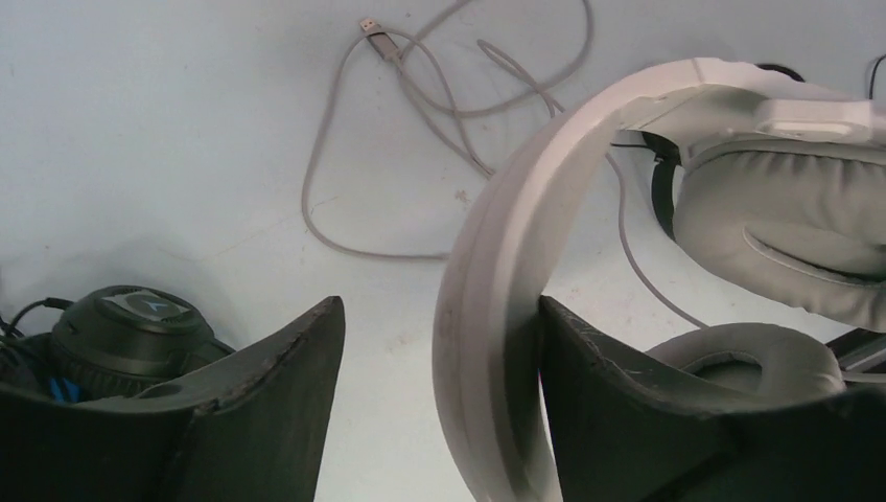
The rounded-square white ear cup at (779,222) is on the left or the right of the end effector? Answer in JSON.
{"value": "right"}
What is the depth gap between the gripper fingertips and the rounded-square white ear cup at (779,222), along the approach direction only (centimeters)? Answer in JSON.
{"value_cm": 2.3}
